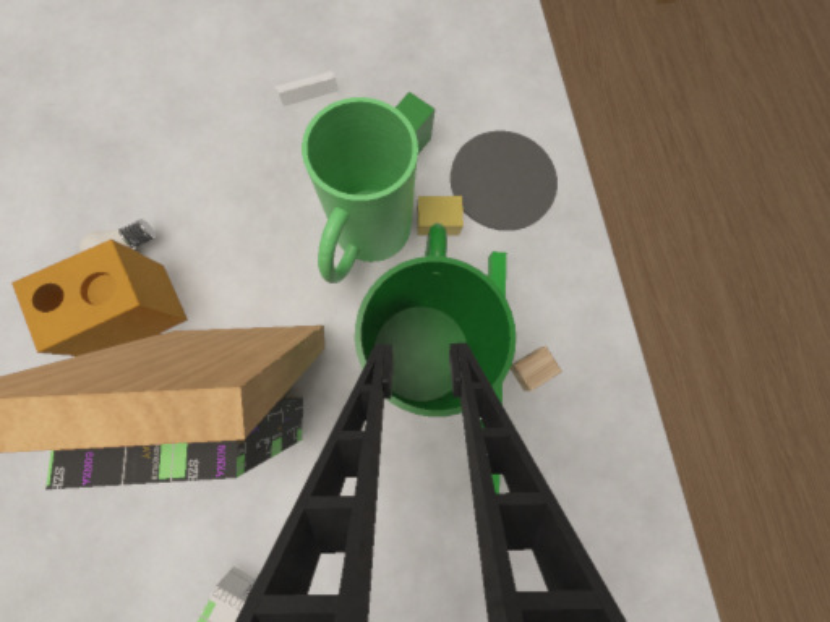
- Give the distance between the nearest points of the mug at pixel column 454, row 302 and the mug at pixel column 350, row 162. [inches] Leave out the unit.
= 0.8
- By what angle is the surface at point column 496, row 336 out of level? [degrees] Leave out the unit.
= 90
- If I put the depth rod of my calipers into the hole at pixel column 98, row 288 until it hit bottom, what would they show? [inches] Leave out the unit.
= 0.2
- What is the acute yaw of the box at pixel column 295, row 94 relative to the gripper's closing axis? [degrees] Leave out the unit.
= 19
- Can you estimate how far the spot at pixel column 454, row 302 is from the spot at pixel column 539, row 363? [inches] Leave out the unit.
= 3.3
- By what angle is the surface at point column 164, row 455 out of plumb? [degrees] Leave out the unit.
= 90
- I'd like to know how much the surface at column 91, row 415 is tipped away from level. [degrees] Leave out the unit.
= 17
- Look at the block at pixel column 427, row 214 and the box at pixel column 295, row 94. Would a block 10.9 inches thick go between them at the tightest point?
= No
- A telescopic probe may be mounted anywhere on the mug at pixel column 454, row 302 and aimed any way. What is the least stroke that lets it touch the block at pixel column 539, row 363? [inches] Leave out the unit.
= 1.2
